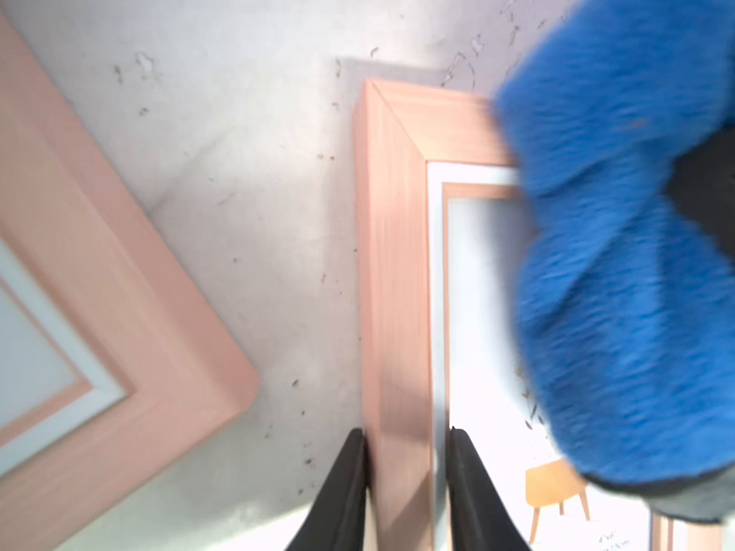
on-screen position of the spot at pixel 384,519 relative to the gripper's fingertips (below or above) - below
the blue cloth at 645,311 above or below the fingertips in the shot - above
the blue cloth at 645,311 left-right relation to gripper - right
